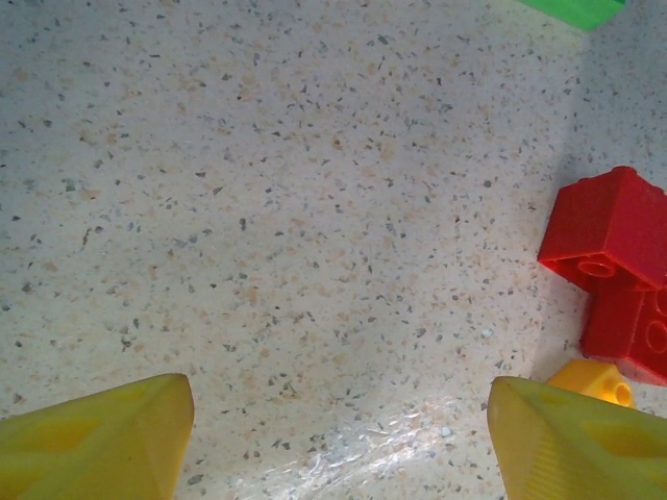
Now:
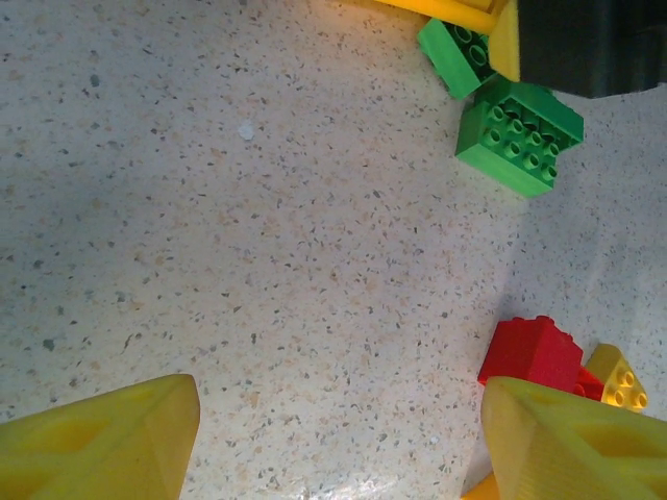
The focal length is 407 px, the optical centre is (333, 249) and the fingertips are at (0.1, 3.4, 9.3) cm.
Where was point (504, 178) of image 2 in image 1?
[554, 8]
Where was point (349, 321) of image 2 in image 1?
[363, 197]
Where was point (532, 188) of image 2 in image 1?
[594, 12]
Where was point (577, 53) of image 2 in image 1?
out of view
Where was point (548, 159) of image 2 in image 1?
out of view
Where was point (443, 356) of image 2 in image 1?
[490, 234]
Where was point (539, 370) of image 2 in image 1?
[618, 236]
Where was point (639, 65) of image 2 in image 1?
out of view
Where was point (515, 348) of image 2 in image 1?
[584, 212]
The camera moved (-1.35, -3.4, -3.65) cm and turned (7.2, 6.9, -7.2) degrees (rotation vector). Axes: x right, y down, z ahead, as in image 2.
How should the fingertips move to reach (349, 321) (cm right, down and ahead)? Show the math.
Same point in image 1: (363, 197)
Lens distortion: small
Corrected for the turn = (363, 197) rotated by (-7.2, -6.9, 7.2) degrees = (317, 249)
Parallax in y = 249 - 321 = -72 px
Pixels from centre = 249 - 249 = 0 px
Depth = (focal length * move down - pixels from centre * move ahead) / parallax = (407 * (-3.4) - 0 * (-3.65)) / (-72) = (-1383.8 - 0) / (-72) = -1383.8 / (-72) = 19.2 cm
Right of the camera = (x - centre x) * depth / focal length = (349 - 333) * 19.2 / 407 = 0.8 cm
Down from the camera = (y - centre y) * depth / focal length = (321 - 249) * 19.2 / 407 = 3.4 cm
From the fingertips = (right, down, depth) - fingertips = (0.8, 3.4, 19.2) - (0.1, 3.4, 9.3) = (0.7, 0.0, 9.9) cm
Between the fingers? no
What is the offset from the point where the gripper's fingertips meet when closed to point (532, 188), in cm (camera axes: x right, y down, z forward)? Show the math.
Same point in image 1: (594, 12)
Lens distortion: small
Corrected for the turn = (594, 12) rotated by (-7.2, -6.9, 7.2) degrees = (539, 116)
Parallax in y = 116 - 188 = -72 px
Pixels from centre = 116 - 249 = -133 px
Depth = (focal length * move down - pixels from centre * move ahead) / parallax = (407 * (-3.4) - (-133) * (-3.65)) / (-72) = (-1383.8 - 485.45) / (-72) = -1869.25 / (-72) = 26.0 cm
Right of the camera = (x - centre x) * depth / focal length = (532 - 333) * 26.0 / 407 = 12.7 cm
Down from the camera = (y - centre y) * depth / focal length = (188 - 249) * 26.0 / 407 = -3.9 cm
From the fingertips = (right, down, depth) - fingertips = (12.7, -3.9, 26.0) - (0.1, 3.4, 9.3) = (12.6, -7.3, 16.7) cm
Between the fingers? no
